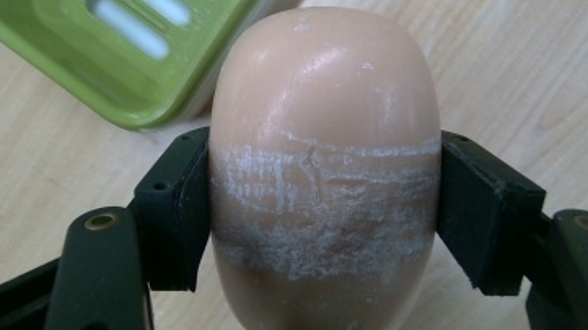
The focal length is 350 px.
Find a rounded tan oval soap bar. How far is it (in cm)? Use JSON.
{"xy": [324, 143], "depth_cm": 6.6}
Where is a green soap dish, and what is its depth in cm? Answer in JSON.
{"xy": [124, 21], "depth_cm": 15.1}
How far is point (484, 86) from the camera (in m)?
0.151
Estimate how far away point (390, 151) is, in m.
0.067
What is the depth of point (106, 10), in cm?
15.0
